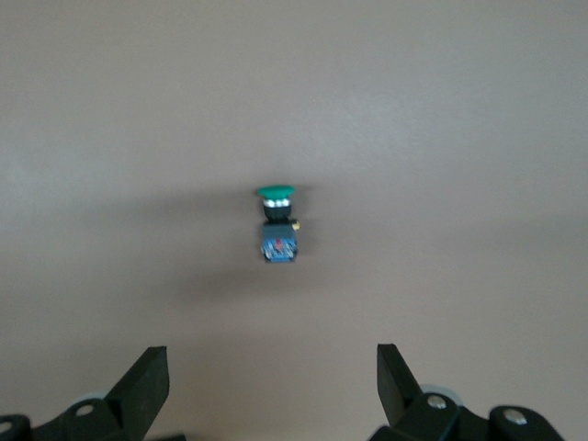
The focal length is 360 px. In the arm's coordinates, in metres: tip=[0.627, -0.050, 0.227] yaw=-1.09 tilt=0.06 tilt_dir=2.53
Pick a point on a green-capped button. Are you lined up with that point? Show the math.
Green-capped button: pixel (274, 192)
Where the gripper would land: (294, 250)
Gap right in the image ≈ -0.020 m
Gap up in the image ≈ 0.060 m
Image right, in the arm's axes = (cos(yaw), sin(yaw)) = (cos(-1.09), sin(-1.09)) = (0.462, -0.887)
Image up, in the arm's axes = (-sin(yaw), cos(yaw)) = (0.887, 0.462)
Move = gap right · image right + gap up · image up = -0.020 · (0.462, -0.887) + 0.060 · (0.887, 0.462) = (0.044, 0.045) m
Target = tip + move = (0.627, -0.050) + (0.044, 0.045) = (0.671, -0.005) m
Length of the move = √(0.044² + 0.045²) = 0.063 m
Lined up (within 0.02 m)? 0.063 ≥ 0.02, so no
